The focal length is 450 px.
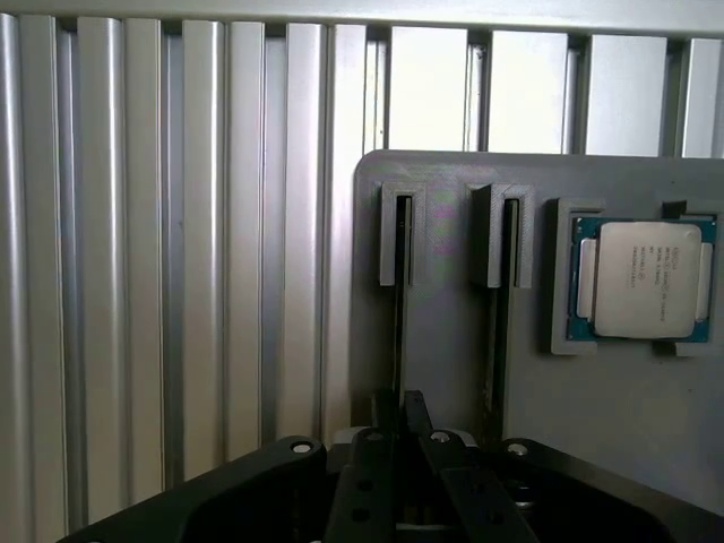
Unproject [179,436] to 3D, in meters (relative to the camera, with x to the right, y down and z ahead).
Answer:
(-0.075, 0.066, 0.183)

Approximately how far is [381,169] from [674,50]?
0.426ft

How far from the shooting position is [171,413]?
0.183 meters

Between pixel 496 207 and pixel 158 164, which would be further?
pixel 158 164

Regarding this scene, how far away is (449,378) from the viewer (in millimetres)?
174

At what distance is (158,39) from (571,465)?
197 mm

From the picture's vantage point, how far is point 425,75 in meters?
0.174

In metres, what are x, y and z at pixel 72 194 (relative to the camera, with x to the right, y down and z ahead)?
(-0.115, -0.033, 0.176)

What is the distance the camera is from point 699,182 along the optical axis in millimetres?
171

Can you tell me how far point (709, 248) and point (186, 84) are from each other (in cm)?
20.7

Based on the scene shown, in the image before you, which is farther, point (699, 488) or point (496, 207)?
point (699, 488)

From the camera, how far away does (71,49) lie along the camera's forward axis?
0.174 m

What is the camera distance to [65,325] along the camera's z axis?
0.180 metres

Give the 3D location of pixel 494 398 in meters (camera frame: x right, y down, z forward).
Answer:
(0.051, 0.046, 0.169)

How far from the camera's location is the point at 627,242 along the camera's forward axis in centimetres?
15.8

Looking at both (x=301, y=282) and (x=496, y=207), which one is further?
(x=301, y=282)

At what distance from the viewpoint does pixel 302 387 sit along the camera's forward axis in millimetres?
182

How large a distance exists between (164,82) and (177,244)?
6.4 centimetres

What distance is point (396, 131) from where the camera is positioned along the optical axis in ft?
0.574

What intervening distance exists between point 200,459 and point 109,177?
0.120 metres

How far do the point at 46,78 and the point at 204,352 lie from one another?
0.123 m
